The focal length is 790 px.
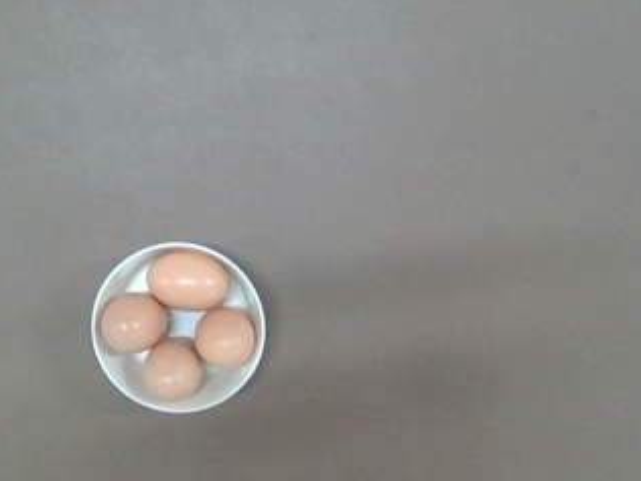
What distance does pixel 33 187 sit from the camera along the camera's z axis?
1.831 ft

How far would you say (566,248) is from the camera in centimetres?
59.0

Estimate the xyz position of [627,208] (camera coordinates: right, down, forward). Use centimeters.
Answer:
(22.4, -2.3, 59.0)

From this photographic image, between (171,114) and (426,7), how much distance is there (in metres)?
0.195

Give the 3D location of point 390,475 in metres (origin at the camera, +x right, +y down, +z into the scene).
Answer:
(0.053, 0.181, 0.597)

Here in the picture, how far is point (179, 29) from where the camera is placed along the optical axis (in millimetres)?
555

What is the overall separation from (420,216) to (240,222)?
13.2 cm

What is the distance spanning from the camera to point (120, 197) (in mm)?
563

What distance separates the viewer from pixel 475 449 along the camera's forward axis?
1.967 feet

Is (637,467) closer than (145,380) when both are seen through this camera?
No

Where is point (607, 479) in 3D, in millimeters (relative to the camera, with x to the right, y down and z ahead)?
(222, 186, 608)

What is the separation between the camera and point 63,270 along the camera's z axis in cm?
56.6

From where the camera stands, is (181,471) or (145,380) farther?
(181,471)

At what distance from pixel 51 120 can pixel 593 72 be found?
387 mm

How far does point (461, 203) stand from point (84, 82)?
284 millimetres

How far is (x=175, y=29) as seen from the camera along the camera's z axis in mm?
554

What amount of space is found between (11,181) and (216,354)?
0.638ft

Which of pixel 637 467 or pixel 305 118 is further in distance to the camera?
pixel 637 467

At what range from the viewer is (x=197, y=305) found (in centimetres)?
54.0

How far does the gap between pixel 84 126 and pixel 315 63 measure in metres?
0.170

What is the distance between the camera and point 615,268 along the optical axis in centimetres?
59.4
